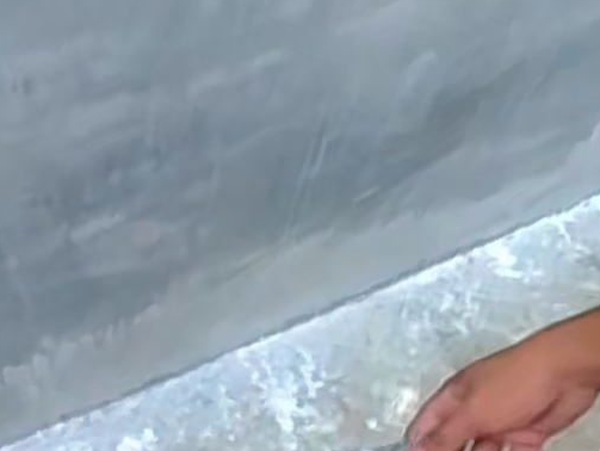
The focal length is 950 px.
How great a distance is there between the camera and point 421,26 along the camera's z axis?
0.879 metres

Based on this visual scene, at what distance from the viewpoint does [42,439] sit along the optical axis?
1.313 m

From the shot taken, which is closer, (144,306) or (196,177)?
(196,177)

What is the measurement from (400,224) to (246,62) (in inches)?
24.55

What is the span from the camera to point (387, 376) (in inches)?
59.28

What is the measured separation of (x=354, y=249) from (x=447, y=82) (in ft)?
1.290

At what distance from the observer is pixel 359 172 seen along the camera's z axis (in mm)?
1125

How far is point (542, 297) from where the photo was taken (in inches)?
64.66

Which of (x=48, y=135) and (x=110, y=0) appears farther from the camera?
(x=48, y=135)

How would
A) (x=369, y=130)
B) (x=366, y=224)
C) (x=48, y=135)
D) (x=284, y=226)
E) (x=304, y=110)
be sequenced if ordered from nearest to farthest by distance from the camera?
(x=48, y=135) < (x=304, y=110) < (x=369, y=130) < (x=284, y=226) < (x=366, y=224)

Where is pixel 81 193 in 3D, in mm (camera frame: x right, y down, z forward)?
(-194, -28, 830)

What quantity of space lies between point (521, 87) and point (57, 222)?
0.591 m

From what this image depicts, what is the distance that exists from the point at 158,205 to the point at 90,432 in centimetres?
55.4

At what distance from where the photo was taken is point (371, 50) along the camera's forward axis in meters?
0.864

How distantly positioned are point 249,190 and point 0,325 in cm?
29.8

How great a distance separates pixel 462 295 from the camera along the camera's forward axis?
161.5cm

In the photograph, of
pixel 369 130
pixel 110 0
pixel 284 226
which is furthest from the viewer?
pixel 284 226

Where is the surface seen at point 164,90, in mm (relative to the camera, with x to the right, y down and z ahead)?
(-109, -109, 755)

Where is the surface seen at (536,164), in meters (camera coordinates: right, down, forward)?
(0.334, -0.088, 1.423)

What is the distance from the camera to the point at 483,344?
5.073 feet

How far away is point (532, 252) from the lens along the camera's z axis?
1.667 metres

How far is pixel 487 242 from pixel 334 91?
796 mm
